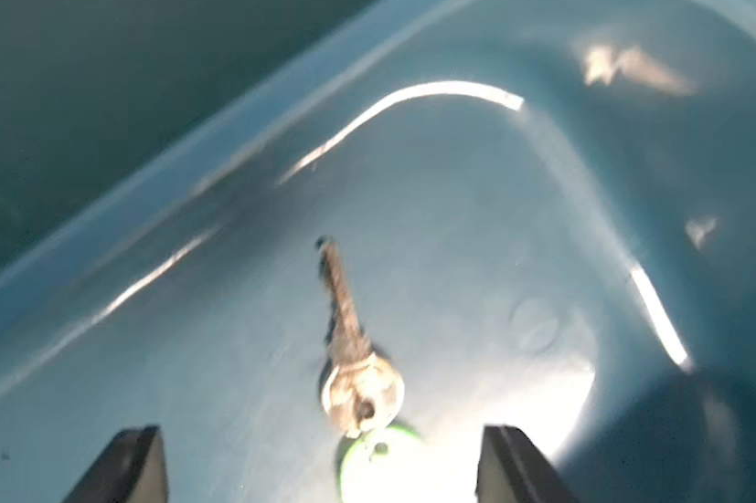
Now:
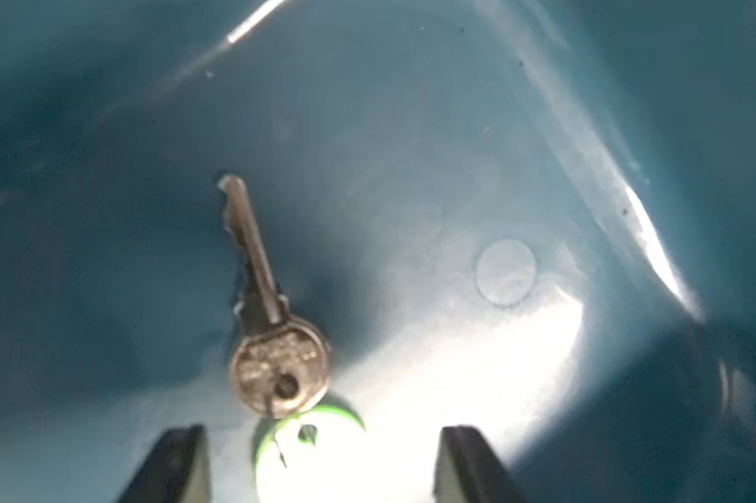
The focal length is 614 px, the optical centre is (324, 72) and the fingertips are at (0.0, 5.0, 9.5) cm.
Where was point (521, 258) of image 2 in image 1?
[546, 314]
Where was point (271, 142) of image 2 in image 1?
[358, 218]
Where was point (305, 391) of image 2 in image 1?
[380, 414]
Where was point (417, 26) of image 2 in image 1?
[470, 135]
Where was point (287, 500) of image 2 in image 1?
out of view
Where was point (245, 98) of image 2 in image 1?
[339, 184]
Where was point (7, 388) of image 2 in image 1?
[156, 405]
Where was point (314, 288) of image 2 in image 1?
[387, 332]
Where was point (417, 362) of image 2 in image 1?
[466, 394]
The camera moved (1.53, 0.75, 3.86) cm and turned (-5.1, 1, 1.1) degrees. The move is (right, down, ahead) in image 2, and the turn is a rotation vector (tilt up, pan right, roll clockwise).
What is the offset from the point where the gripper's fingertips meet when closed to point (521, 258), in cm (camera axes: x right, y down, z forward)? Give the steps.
Match in image 1: (546, 314)
Lens distortion: small, but non-square pixels can throw off triangulation
Depth by eye ≈ 11.4 cm
Right of the camera ≈ 3.7 cm
Down from the camera ≈ 3.2 cm
From the fingertips = (right, down, depth) − fingertips = (3.7, 3.2, 11.4) − (0.0, 5.0, 9.5) = (3.7, -1.8, 1.9) cm
If I closed now, would that point be between the fingertips? no
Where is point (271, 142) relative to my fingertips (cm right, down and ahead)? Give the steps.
Match in image 1: (358, 218)
Lens distortion: small
Without the rotation = (358, 218) rotated by (5.1, -1, -1.1) degrees = (349, 161)
Disparity in x = 349 − 271 = 78 px
Pixels from centre = 349 − 324 = 25 px
Depth = (focal length × move right − pixels from centre × move ahead) ÷ disparity = (614 × 1.53 − 25 × 3.86) ÷ 78 = (939.42 − 96.5) ÷ 78 = 842.92 ÷ 78 = 10.8 cm
Right of the camera = (x − centre x) × depth ÷ focal length = (271 − 324) × 10.8 ÷ 614 = -0.9 cm
Down from the camera = (y − centre y) × depth ÷ focal length = (142 − 72) × 10.8 ÷ 614 = 1.2 cm
From the fingertips = (right, down, depth) − fingertips = (-0.9, 1.2, 10.8) − (0.0, 5.0, 9.5) = (-0.9, -3.8, 1.3) cm
If I closed now, would that point be between the fingertips? no
